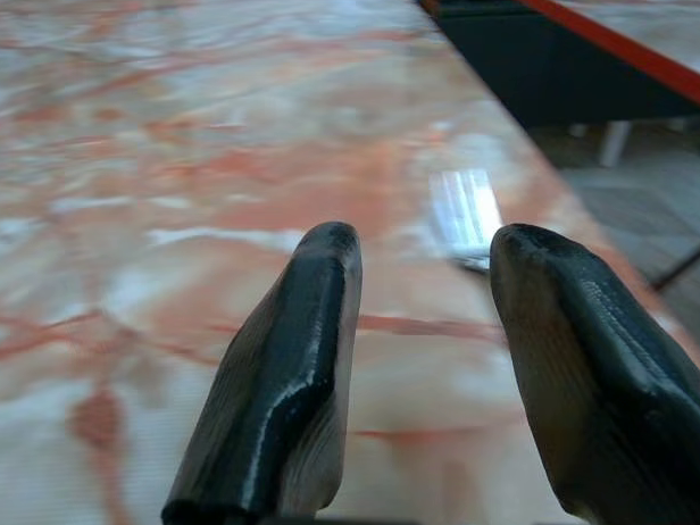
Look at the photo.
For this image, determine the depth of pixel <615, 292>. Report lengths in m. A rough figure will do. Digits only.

0.07

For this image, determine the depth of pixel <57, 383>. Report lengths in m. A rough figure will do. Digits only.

0.15

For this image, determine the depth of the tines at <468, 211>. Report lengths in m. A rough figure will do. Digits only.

0.20

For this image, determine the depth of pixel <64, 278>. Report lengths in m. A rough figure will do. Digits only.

0.19

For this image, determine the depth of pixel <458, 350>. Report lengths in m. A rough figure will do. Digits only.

0.15

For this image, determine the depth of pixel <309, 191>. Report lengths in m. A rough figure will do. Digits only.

0.23

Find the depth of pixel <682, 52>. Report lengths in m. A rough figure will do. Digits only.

0.36

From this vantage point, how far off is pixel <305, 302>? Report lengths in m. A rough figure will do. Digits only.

0.07

